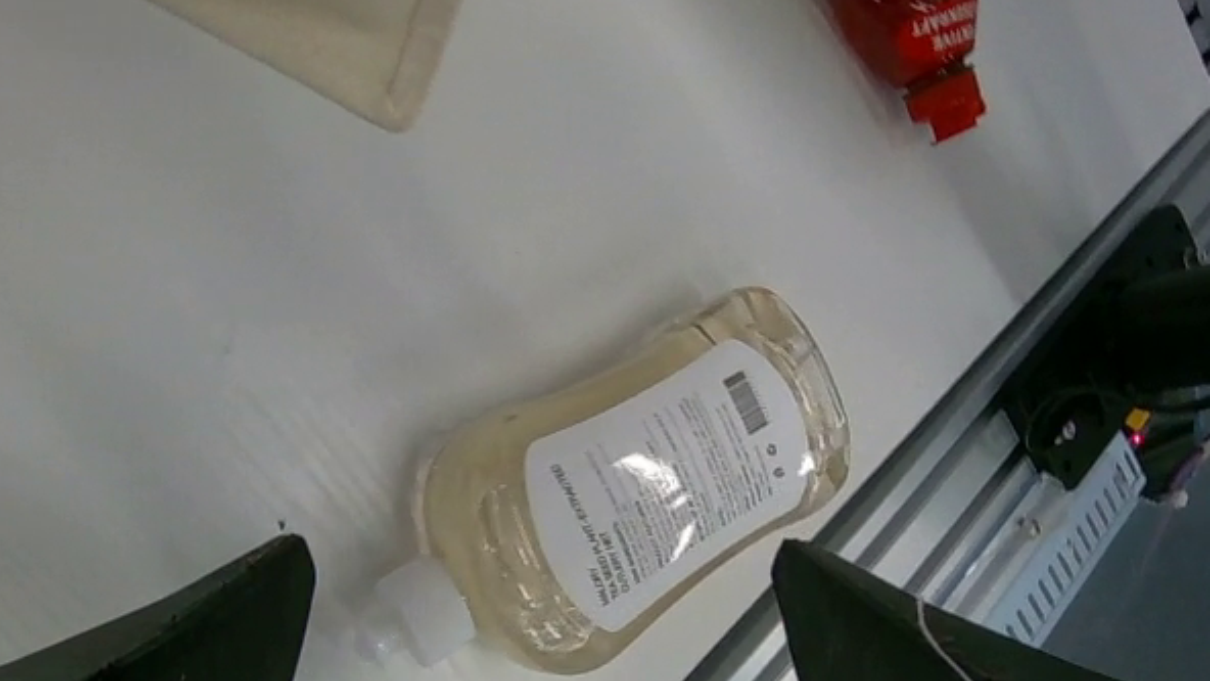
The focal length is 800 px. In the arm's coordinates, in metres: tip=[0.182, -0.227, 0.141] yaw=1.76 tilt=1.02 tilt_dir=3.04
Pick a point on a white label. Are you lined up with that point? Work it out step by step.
White label: pixel (644, 491)
Going straight down, the gripper lands at: (384, 546)
Error right in the picture ≈ 0.072 m
Error up in the picture ≈ 0.019 m
Picture right, in the arm's axes = (cos(yaw), sin(yaw)) = (cos(1.76), sin(1.76)) = (-0.188, 0.982)
Picture up, in the arm's axes = (-sin(yaw), cos(yaw)) = (-0.982, -0.188)
Move = error right · picture right + error up · picture up = 0.072 · (-0.188, 0.982) + 0.019 · (-0.982, -0.188) = (-0.032, 0.067) m
Target = tip + move = (0.182, -0.227) + (-0.032, 0.067) = (0.150, -0.160) m
Distance to move = √((-0.032)² + 0.067²) = 0.074 m
Lined up (within 0.02 m)? 0.074 ≥ 0.02, so no
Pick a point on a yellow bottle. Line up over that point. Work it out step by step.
Yellow bottle: pixel (571, 512)
Going straight down, the gripper lands at: (384, 546)
Error right in the picture ≈ 0.046 m
Error up in the picture ≈ 0.012 m
Picture right, in the arm's axes = (cos(yaw), sin(yaw)) = (cos(1.76), sin(1.76)) = (-0.188, 0.982)
Picture up, in the arm's axes = (-sin(yaw), cos(yaw)) = (-0.982, -0.188)
Move = error right · picture right + error up · picture up = 0.046 · (-0.188, 0.982) + 0.012 · (-0.982, -0.188) = (-0.020, 0.043) m
Target = tip + move = (0.182, -0.227) + (-0.020, 0.043) = (0.162, -0.184) m
Distance to move = √((-0.020)² + 0.043²) = 0.047 m
Already lined up (within 0.02 m)? 0.047 ≥ 0.02, so no
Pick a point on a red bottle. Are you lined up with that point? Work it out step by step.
Red bottle: pixel (908, 13)
Going straight down, the gripper lands at: (384, 546)
Error right in the picture ≈ 0.209 m
Error up in the picture ≈ 0.231 m
Picture right, in the arm's axes = (cos(yaw), sin(yaw)) = (cos(1.76), sin(1.76)) = (-0.188, 0.982)
Picture up, in the arm's axes = (-sin(yaw), cos(yaw)) = (-0.982, -0.188)
Move = error right · picture right + error up · picture up = 0.209 · (-0.188, 0.982) + 0.231 · (-0.982, -0.188) = (-0.266, 0.162) m
Target = tip + move = (0.182, -0.227) + (-0.266, 0.162) = (-0.084, -0.065) m
Distance to move = √((-0.266)² + 0.162²) = 0.311 m
Lined up (within 0.02 m)? 0.311 ≥ 0.02, so no
